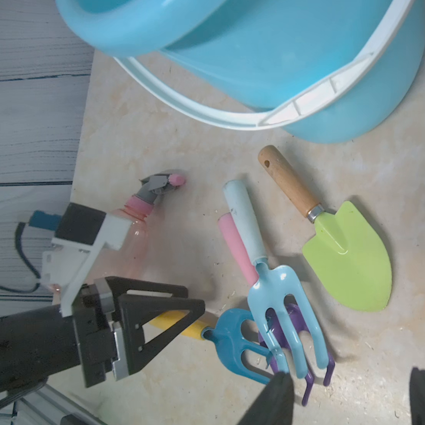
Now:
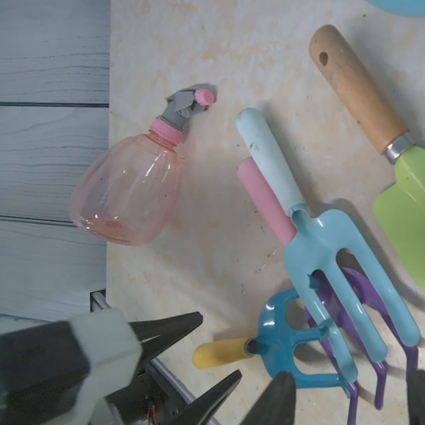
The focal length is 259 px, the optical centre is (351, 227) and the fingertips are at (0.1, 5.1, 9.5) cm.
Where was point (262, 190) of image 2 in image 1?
[236, 242]
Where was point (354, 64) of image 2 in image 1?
[286, 167]
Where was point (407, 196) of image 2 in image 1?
[323, 242]
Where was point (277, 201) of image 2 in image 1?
[246, 252]
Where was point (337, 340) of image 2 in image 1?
[281, 360]
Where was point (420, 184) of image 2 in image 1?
[329, 234]
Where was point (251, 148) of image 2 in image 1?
[232, 212]
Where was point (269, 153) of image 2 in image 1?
[244, 217]
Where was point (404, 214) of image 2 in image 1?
[322, 253]
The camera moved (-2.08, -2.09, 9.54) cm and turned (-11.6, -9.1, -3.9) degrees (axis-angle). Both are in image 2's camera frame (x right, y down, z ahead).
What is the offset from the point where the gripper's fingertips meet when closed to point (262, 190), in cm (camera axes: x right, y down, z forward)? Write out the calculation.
Match in image 1: (236, 242)
Lens distortion: small, but non-square pixels can throw off triangulation
Depth by eye ≈ 21.0 cm
Right of the camera ≈ -7.2 cm
Down from the camera ≈ -2.8 cm
Offset = (right, down, depth) - fingertips = (-7.2, -2.8, 21.0) - (0.1, 5.1, 9.5) = (-7.3, -7.9, 11.5) cm
Would closing now pinch that exact spot? no
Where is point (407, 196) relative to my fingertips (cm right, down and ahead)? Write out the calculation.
Match in image 1: (323, 242)
Lens distortion: small
Without the rotation = (323, 242) rotated by (11.6, 9.1, 3.9) degrees = (365, 189)
Shift in x = 365 - 407 = -42 px
Pixels from centre = 365 - 351 = 14 px
Depth = (focal length · move right - pixels from centre · move ahead) / shift = (259 · (-2.08) - 14 · 9.54) / (-42) = (-538.72 - 133.56) / (-42) = -672.28 / (-42) = 16.0 cm
Right of the camera = (x - centre x) · depth / focal length = (407 - 351) · 16.0 / 259 = 3.5 cm
Down from the camera = (y - centre y) · depth / focal length = (196 - 227) · 16.0 / 259 = -1.9 cm
Offset = (right, down, depth) - fingertips = (3.5, -1.9, 16.0) - (0.1, 5.1, 9.5) = (3.4, -7.0, 6.5) cm
Would closing now pinch that exact spot? no
